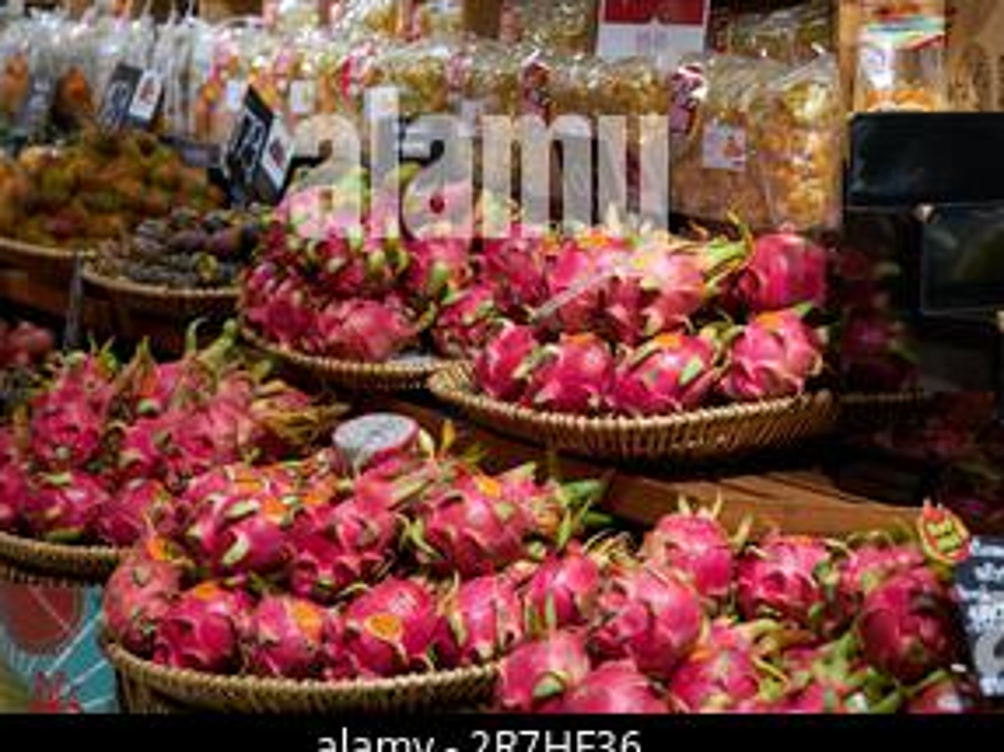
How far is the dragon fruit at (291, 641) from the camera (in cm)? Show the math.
Edges: (242, 634), (327, 634)
Physical size ~ 9.4 cm
Size in pixels = 327 - 242 = 85 px
Focal length ~ 2030 px
Depth = focal length * physical size / size in pixels = 2030 * 9.4 / 85 = 224.5 cm
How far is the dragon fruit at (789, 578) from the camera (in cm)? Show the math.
Edges: (735, 579), (824, 579)
Physical size ~ 9.5 cm
Size in pixels = 824 - 735 = 89 px
Depth = focal length * physical size / size in pixels = 2030 * 9.5 / 89 = 216.7 cm
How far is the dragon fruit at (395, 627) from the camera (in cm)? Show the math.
Edges: (338, 626), (442, 626)
Physical size ~ 11.3 cm
Size in pixels = 442 - 338 = 104 px
Depth = focal length * physical size / size in pixels = 2030 * 11.3 / 104 = 220.6 cm
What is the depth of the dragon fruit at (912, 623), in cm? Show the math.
Edges: (908, 568), (908, 681)
Physical size ~ 11.0 cm
Size in pixels = 681 - 568 = 113 px
Depth = focal length * physical size / size in pixels = 2030 * 11.0 / 113 = 197.6 cm
